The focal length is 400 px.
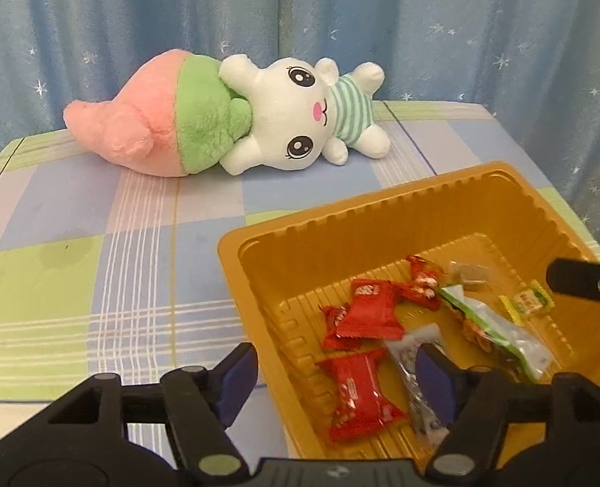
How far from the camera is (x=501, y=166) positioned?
13.06 inches

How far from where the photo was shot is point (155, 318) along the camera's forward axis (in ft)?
1.020

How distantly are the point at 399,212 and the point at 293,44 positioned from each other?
1.225 ft

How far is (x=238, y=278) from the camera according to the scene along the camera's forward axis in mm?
254

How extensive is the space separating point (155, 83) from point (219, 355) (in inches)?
10.44

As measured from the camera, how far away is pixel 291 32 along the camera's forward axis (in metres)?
0.536

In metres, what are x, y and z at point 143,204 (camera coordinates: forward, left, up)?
(0.406, 0.168, 0.042)

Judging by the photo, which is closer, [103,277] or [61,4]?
[103,277]

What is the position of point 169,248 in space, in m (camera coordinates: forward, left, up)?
(0.363, 0.123, -0.004)

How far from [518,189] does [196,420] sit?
33.9 cm

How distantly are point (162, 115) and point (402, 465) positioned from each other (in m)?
0.366

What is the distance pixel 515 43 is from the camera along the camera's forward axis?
622 millimetres

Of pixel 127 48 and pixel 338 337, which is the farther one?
pixel 127 48

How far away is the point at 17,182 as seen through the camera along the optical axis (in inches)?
17.62

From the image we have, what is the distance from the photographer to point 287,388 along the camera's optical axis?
8.10 inches

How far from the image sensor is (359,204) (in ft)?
0.977

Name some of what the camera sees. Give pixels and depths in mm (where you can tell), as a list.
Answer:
- checked tablecloth (53,263): 349 mm
- silver packet (415,386)
- small yellow sachet (527,302): 298 mm
- orange plastic tray (455,193): 326 mm

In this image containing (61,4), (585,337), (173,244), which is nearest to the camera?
(585,337)
